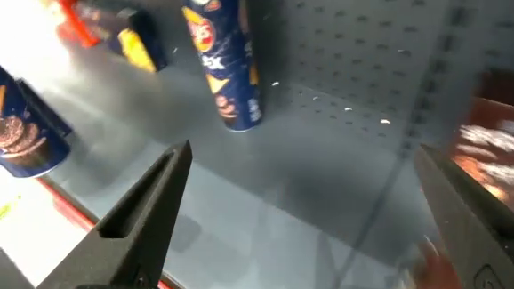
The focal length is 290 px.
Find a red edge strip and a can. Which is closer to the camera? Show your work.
Red edge strip: pixel (64, 207), depth ≈ 39.0 cm
Can: pixel (216, 17), depth ≈ 30.1 cm
Comparison: 30.1 < 39.0
Closer to the camera: can
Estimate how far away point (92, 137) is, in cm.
46.2
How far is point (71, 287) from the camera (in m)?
0.062
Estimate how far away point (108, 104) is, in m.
0.505
